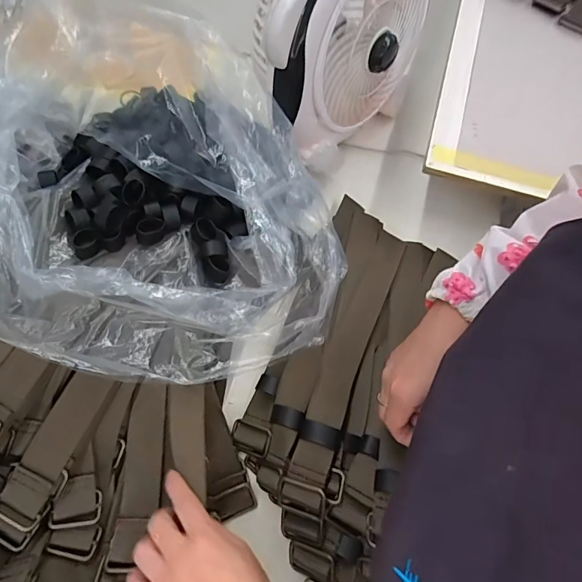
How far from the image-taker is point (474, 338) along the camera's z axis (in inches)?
10.26

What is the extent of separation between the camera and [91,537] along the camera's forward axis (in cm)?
37.4

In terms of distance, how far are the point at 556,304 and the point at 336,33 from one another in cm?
35.3

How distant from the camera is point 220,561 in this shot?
0.974 ft

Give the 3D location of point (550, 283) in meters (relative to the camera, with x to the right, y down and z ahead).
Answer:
(0.135, -0.004, 0.238)

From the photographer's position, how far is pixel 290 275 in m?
0.450

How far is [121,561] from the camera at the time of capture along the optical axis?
351 mm

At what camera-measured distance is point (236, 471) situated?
424 millimetres

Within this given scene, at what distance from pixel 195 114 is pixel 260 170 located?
94mm

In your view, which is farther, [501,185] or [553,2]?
[553,2]

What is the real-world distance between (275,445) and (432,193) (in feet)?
1.172

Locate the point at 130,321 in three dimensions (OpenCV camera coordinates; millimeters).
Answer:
(-159, 29, 409)

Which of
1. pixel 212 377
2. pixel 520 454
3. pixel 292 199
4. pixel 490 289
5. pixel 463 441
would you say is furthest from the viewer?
pixel 292 199

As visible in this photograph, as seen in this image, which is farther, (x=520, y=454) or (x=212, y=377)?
(x=212, y=377)

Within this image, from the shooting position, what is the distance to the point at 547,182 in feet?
1.654

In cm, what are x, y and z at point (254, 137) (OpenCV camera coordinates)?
(-4.1, -16.8, 46.2)

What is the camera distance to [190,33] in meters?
0.439

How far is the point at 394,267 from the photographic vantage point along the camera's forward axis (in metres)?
0.533

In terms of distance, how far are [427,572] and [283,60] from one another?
0.422 meters

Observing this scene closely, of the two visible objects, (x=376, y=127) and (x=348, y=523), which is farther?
(x=376, y=127)

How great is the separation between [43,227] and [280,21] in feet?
1.052

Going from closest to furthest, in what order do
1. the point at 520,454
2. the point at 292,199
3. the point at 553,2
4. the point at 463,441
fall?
the point at 520,454
the point at 463,441
the point at 292,199
the point at 553,2
